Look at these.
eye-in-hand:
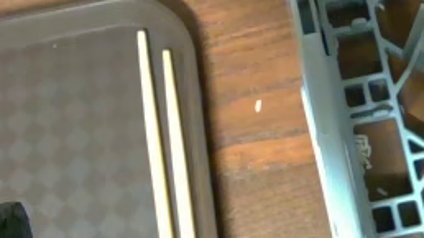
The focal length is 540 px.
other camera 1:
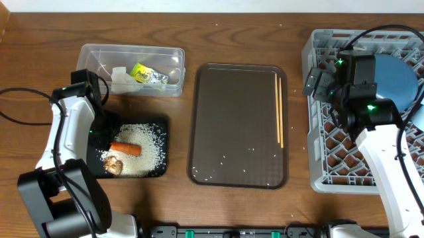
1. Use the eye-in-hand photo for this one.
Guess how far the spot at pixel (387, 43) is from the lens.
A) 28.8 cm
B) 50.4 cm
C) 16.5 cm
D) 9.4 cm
A
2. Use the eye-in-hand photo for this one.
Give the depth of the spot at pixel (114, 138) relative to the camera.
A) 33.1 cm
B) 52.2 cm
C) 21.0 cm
A
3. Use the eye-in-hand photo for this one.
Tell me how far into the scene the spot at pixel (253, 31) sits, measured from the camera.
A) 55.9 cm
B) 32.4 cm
B
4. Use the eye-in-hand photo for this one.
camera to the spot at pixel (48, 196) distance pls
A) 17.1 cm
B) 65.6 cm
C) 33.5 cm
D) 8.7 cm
C
